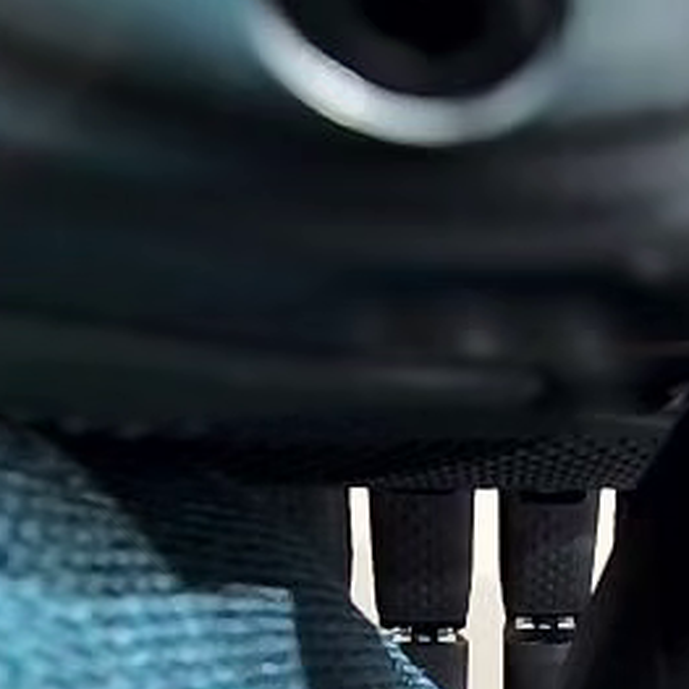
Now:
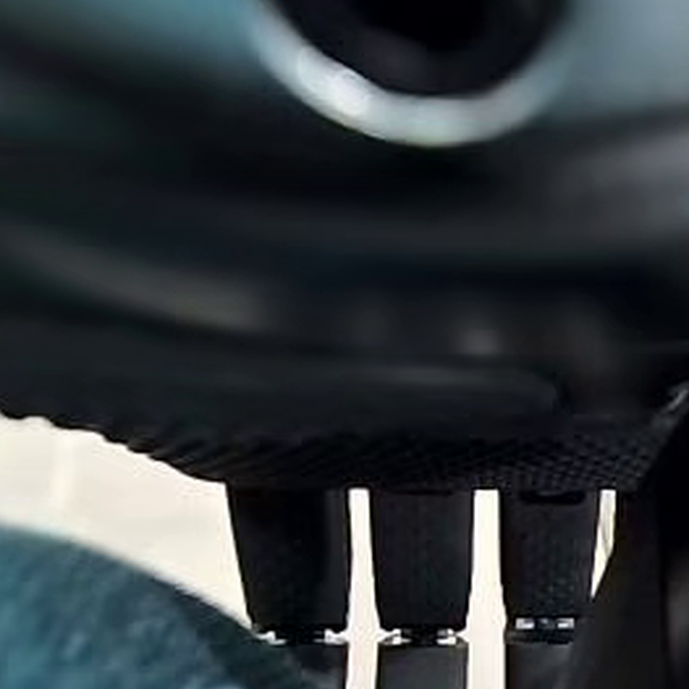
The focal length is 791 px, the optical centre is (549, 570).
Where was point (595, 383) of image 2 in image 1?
on the gripper
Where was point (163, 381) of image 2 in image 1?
on the gripper
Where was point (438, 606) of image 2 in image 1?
on the gripper
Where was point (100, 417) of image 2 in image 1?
on the gripper
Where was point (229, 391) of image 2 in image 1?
on the gripper
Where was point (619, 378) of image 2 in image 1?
on the gripper
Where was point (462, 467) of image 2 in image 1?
on the gripper
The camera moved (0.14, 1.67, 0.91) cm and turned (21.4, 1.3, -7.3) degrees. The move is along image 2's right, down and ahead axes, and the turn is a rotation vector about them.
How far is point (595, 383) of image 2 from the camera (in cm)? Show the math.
Match in image 1: it moves with the camera, so can't triangulate
Depth by eye: about 6.6 cm
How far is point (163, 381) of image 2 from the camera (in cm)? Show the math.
Match in image 1: it moves with the camera, so can't triangulate
Depth by eye: about 6.4 cm
